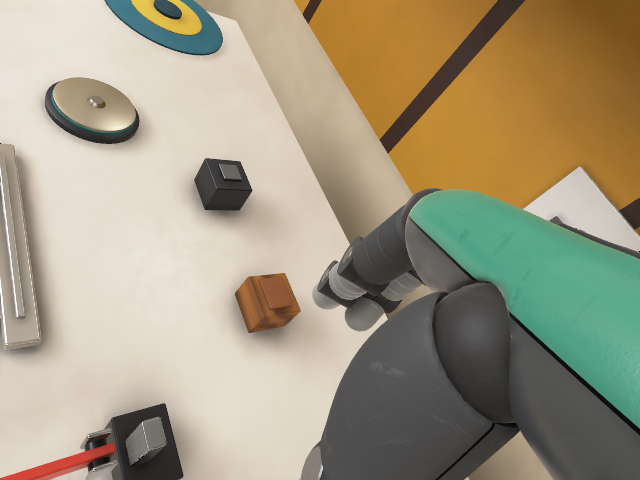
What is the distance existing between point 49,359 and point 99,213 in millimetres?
195

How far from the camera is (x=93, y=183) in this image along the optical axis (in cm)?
57.5

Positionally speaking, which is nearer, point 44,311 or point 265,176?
point 44,311

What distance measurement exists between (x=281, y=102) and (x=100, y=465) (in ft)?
4.69

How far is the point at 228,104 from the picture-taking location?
33.03 inches

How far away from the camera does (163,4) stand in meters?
0.89

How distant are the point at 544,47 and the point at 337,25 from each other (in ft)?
2.03

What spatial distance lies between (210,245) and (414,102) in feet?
2.23

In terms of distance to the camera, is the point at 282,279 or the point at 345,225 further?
the point at 345,225

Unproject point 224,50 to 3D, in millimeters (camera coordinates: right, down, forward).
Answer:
(-206, -409, 947)

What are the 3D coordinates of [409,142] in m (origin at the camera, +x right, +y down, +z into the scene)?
(0.220, -0.239, 1.078)

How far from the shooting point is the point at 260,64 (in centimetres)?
168.2

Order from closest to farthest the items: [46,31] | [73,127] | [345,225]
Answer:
[73,127], [46,31], [345,225]

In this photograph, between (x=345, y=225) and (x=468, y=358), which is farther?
(x=345, y=225)

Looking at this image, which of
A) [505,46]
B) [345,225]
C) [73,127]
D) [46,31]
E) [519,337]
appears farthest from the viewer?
[345,225]

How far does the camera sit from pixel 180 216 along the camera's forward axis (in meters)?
0.62

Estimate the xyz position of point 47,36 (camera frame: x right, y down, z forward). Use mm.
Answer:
(-426, -318, 687)

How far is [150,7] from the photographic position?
87.2 cm

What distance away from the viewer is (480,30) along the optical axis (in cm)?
92.8

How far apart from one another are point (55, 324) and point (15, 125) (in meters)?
0.28

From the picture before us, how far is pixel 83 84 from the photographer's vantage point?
0.64 meters

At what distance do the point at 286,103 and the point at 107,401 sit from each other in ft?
4.28

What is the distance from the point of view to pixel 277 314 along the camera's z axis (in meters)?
0.55
